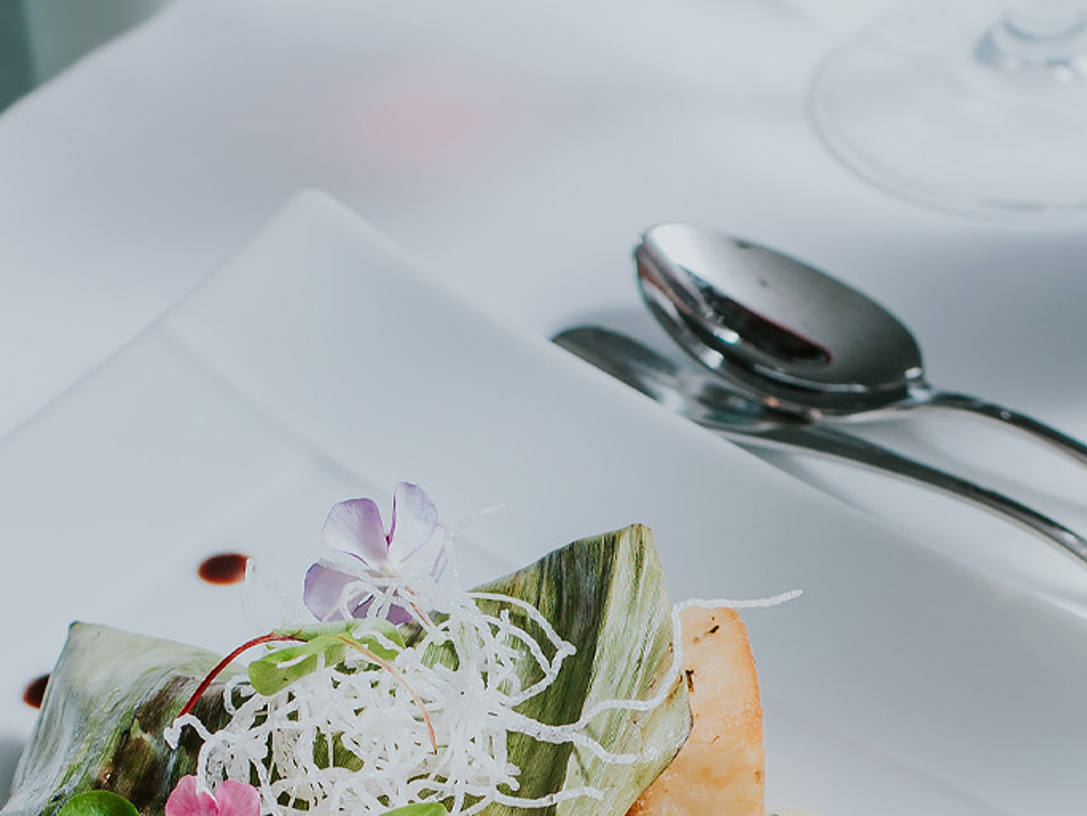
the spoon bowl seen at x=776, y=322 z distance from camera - 0.678m.
